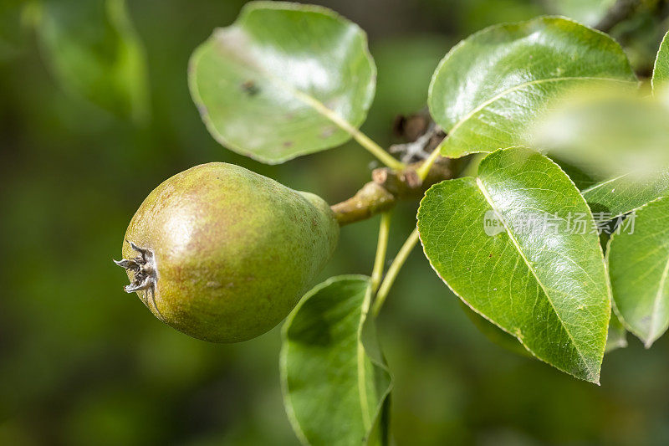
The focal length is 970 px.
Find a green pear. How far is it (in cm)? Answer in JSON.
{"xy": [227, 251], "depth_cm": 23.7}
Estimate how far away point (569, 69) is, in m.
0.273
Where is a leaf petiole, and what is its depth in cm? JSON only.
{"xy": [394, 271], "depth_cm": 30.5}
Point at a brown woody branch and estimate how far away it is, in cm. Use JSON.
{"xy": [391, 189], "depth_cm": 29.3}
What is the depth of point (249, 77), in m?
0.357
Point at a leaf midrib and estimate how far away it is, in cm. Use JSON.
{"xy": [533, 271], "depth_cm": 24.6}
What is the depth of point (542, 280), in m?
0.244
